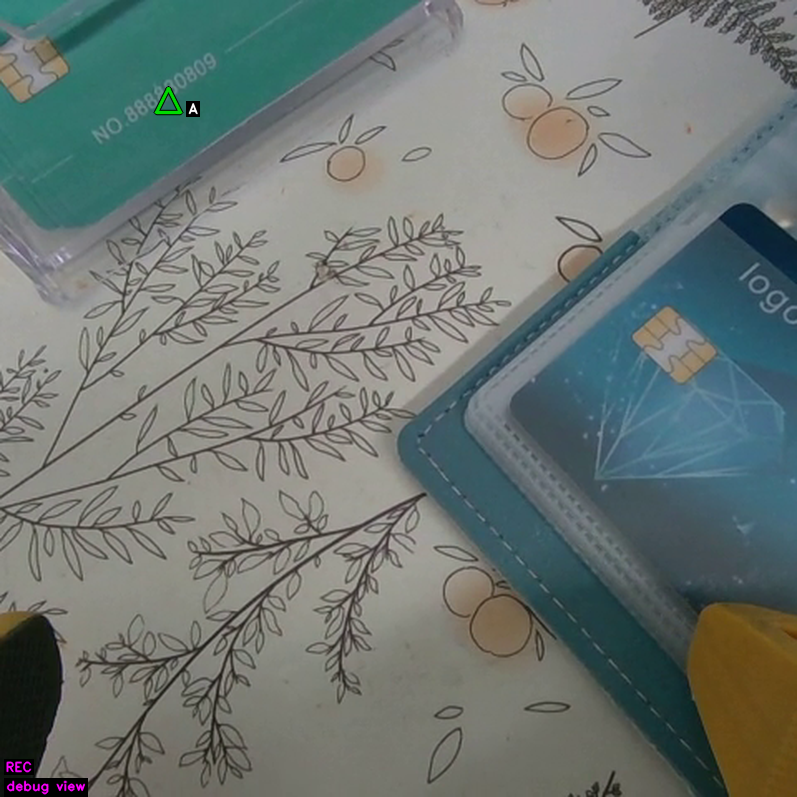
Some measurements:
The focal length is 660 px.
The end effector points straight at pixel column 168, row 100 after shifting 0.039 m left and 0.070 m up.
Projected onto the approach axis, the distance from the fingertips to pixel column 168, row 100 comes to 0.065 m.
